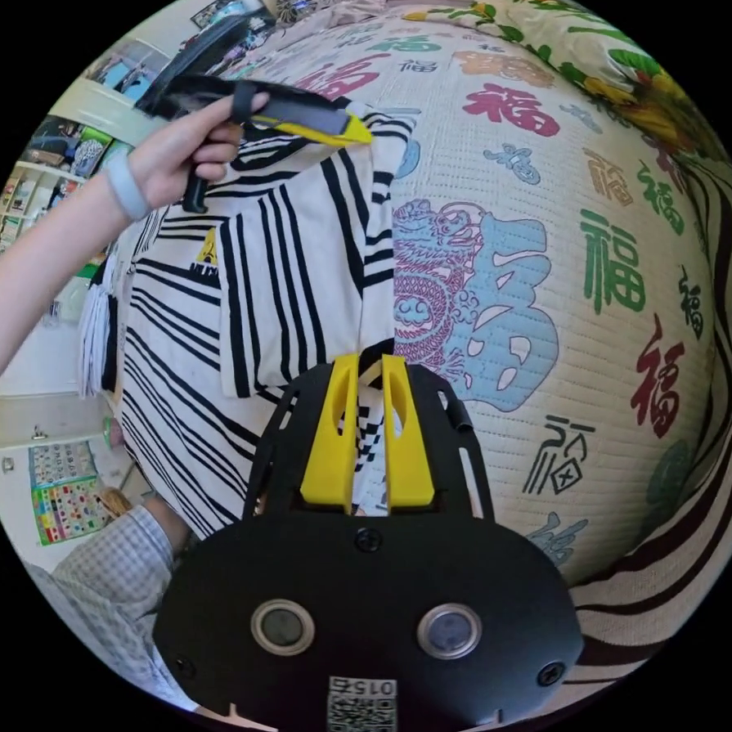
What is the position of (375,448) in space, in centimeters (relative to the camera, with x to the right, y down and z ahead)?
(0.8, 6.8, 18.3)

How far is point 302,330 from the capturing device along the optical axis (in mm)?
201

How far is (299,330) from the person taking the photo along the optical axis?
0.663 ft

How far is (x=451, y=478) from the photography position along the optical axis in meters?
0.06

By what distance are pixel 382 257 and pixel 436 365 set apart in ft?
0.32

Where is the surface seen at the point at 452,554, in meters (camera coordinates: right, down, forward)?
(0.020, 0.044, 0.040)

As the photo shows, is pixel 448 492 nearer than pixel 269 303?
Yes

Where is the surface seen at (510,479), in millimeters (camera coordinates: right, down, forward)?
(123, 98, 159)

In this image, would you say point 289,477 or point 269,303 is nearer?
point 289,477

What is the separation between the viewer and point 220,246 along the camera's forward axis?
0.23m

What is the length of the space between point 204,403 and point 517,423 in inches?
13.20

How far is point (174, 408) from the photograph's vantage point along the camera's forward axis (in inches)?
10.61

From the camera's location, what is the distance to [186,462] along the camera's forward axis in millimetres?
268

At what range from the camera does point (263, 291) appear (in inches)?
8.38

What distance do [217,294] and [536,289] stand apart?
32.8 centimetres

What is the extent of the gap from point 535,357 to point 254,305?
0.26m

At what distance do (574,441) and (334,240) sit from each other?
278mm

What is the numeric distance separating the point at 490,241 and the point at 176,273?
16.00 inches

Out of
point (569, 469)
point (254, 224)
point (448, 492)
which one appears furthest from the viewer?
point (254, 224)

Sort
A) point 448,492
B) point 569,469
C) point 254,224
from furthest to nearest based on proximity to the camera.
point 254,224 → point 569,469 → point 448,492

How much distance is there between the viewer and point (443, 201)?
16.6cm

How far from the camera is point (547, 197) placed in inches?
5.49
